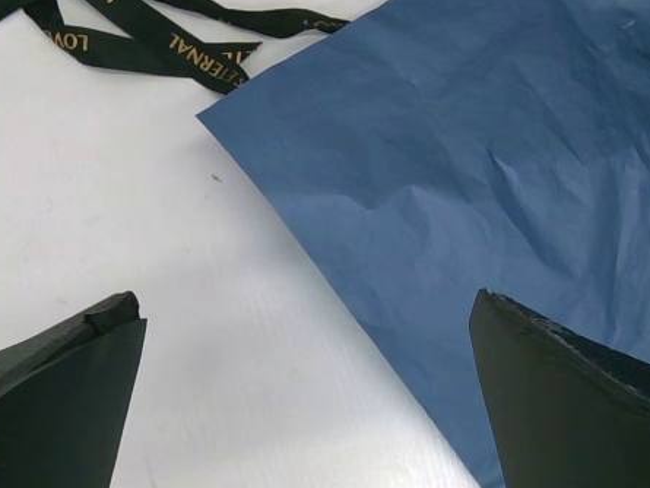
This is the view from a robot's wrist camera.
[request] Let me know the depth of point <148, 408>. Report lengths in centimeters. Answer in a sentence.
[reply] The range from the camera to point <148, 408> is 37.1 centimeters.
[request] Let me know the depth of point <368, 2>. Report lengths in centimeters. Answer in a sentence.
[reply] The range from the camera to point <368, 2> is 38.5 centimeters.
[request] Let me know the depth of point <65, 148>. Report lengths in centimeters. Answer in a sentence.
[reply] The range from the camera to point <65, 148> is 38.6 centimeters.
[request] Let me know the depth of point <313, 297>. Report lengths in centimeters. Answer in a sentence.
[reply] The range from the camera to point <313, 297> is 37.2 centimeters.
